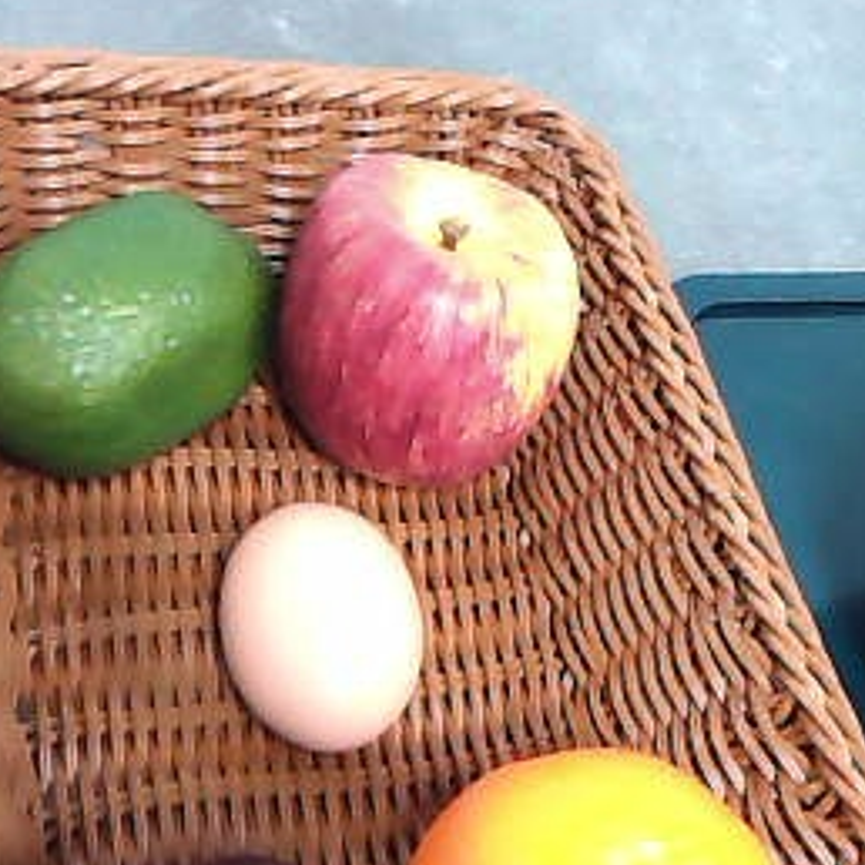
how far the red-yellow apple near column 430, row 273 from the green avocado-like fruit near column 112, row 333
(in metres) approx 0.071 m
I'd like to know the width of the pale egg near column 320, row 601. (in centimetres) About 4.4 cm across.
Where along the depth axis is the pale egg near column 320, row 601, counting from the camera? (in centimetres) It's about 32.2 cm away.
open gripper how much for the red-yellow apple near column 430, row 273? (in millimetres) Around 67 mm, I'd say.
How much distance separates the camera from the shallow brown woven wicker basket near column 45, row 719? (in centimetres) 33.1 cm.
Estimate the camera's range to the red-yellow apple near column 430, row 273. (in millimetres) It's roughly 336 mm from the lens.
